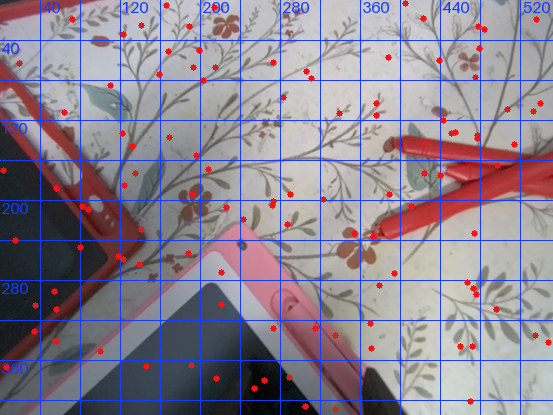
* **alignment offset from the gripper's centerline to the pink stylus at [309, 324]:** 2 mm right / 10 mm up
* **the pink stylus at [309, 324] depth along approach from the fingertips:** 15 mm
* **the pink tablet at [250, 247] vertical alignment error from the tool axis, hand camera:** 33 mm up
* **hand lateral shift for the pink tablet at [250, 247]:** 22 mm left
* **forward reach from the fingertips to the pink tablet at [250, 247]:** 33 mm
